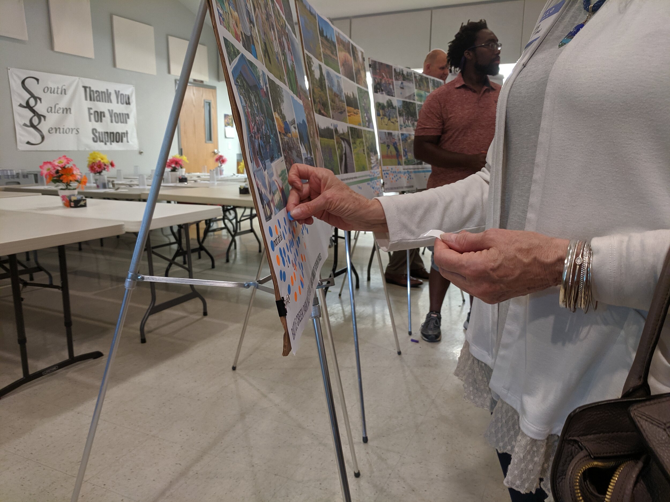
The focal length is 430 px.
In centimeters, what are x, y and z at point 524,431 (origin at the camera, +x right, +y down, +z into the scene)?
(33, 31, 75)

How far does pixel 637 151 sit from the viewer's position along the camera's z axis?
1.98 ft

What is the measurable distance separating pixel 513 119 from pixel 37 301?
375cm

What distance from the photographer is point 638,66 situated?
59 centimetres

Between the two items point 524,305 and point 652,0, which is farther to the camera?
point 524,305

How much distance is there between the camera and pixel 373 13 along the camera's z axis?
8.18m

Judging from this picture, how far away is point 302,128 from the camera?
3.86ft

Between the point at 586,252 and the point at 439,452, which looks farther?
the point at 439,452

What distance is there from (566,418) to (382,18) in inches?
347

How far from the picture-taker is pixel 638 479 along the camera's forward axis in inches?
19.5

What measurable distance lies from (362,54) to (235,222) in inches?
202

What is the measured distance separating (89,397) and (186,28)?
8510 mm

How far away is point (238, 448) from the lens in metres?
1.76

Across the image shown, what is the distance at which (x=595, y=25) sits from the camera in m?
0.65

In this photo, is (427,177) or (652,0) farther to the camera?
(427,177)

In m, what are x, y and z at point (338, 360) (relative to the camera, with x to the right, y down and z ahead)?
(0.02, 0.63, 2.47)

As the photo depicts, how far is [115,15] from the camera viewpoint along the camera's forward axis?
7121mm

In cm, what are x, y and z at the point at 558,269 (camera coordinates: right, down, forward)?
(33, 3, 63)

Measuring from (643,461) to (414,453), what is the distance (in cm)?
137

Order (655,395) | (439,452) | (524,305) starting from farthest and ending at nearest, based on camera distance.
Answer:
(439,452)
(524,305)
(655,395)

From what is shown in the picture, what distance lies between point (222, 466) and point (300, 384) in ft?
2.16

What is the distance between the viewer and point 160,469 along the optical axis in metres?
1.63

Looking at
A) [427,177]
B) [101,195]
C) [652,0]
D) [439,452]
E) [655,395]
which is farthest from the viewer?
[101,195]
